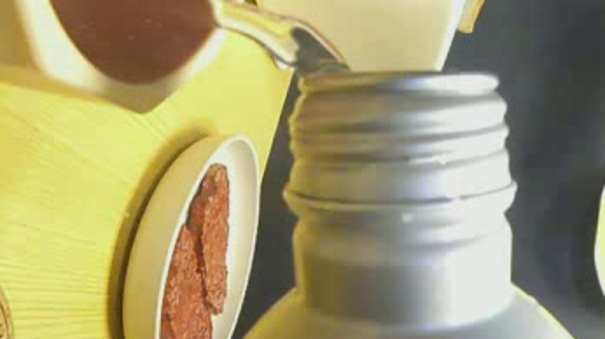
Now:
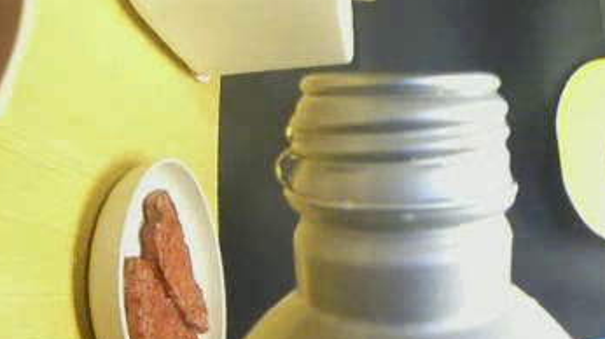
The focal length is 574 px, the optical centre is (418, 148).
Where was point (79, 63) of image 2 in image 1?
hidden
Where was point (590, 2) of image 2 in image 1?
out of view
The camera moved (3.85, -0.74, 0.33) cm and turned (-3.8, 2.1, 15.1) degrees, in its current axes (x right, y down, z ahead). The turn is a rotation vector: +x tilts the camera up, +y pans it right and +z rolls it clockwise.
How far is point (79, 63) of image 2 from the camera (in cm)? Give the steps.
Same point in image 1: hidden, so can't triangulate
Estimated depth ≈ 32.7 cm
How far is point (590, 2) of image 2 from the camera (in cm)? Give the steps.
Same point in image 1: out of view, so can't triangulate
Estimated depth ≈ 81.4 cm
